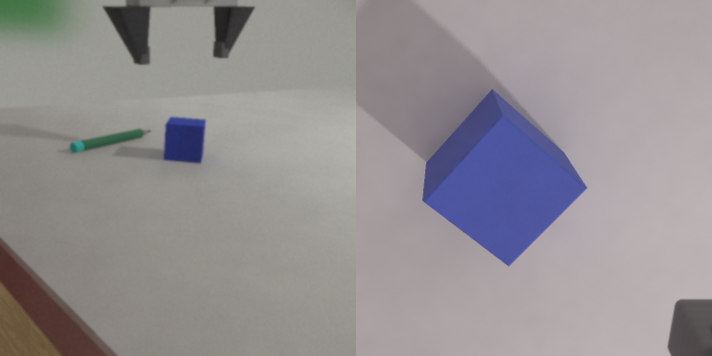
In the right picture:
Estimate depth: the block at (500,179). 15.7cm
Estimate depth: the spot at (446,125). 18.5cm
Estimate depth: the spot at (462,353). 22.1cm
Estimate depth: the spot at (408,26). 17.1cm
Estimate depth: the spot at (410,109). 18.1cm
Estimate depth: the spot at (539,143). 16.2cm
